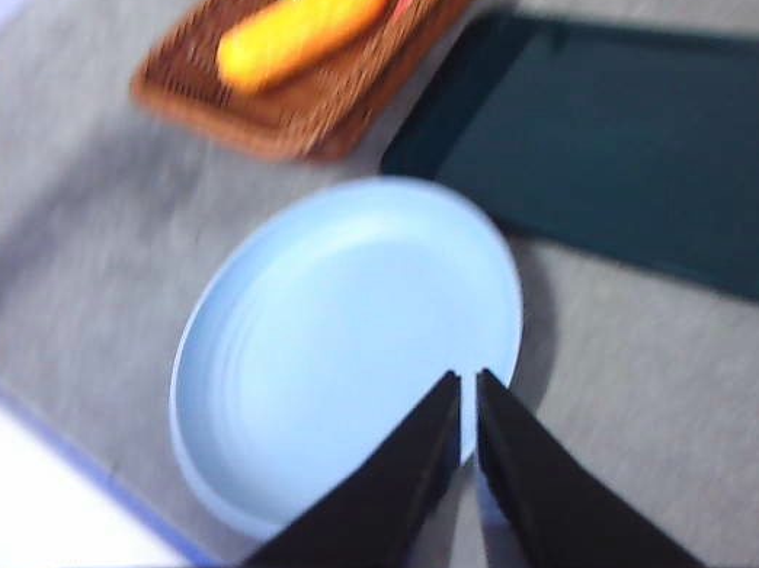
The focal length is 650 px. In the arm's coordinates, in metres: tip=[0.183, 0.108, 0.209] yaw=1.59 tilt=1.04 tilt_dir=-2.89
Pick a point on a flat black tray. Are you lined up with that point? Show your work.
Flat black tray: pixel (672, 145)
Spot straight below the gripper: (631, 563)
Error right in the image ≈ 0.053 m
Error up in the image ≈ 0.199 m
Image right, in the arm's axes = (cos(yaw), sin(yaw)) = (cos(1.59), sin(1.59)) = (-0.019, 1.000)
Image up, in the arm's axes = (-sin(yaw), cos(yaw)) = (-1.000, -0.019)
Move = error right × image right + error up × image up = 0.053 × (-0.019, 1.000) + 0.199 × (-1.000, -0.019) = (-0.200, 0.049) m
Goal = tip + move = (0.183, 0.108) + (-0.200, 0.049) = (-0.017, 0.157) m
Length of the move = √((-0.200)² + 0.049²) = 0.206 m
Lined up (within 0.02 m)? 0.206 ≥ 0.02, so no
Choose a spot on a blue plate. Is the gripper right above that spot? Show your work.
Blue plate: pixel (345, 337)
Spot straight below the gripper: (631, 563)
Error right in the image ≈ -0.141 m
Error up in the image ≈ 0.120 m
Image right, in the arm's axes = (cos(yaw), sin(yaw)) = (cos(1.59), sin(1.59)) = (-0.019, 1.000)
Image up, in the arm's axes = (-sin(yaw), cos(yaw)) = (-1.000, -0.019)
Move = error right × image right + error up × image up = -0.141 × (-0.019, 1.000) + 0.120 × (-1.000, -0.019) = (-0.117, -0.143) m
Goal = tip + move = (0.183, 0.108) + (-0.117, -0.143) = (0.066, -0.035) m
Length of the move = √((-0.117)² + (-0.143)²) = 0.185 m
Lined up (within 0.02 m)? 0.185 ≥ 0.02, so no
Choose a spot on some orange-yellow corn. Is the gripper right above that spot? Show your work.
Orange-yellow corn: pixel (304, 25)
Spot straight below the gripper: (631, 563)
Error right in the image ≈ -0.164 m
Error up in the image ≈ 0.329 m
Image right, in the arm's axes = (cos(yaw), sin(yaw)) = (cos(1.59), sin(1.59)) = (-0.019, 1.000)
Image up, in the arm's axes = (-sin(yaw), cos(yaw)) = (-1.000, -0.019)
Move = error right × image right + error up × image up = -0.164 × (-0.019, 1.000) + 0.329 × (-1.000, -0.019) = (-0.326, -0.170) m
Goal = tip + move = (0.183, 0.108) + (-0.326, -0.170) = (-0.143, -0.062) m
Length of the move = √((-0.326)² + (-0.170)²) = 0.368 m
Lined up (within 0.02 m)? 0.368 ≥ 0.02, so no
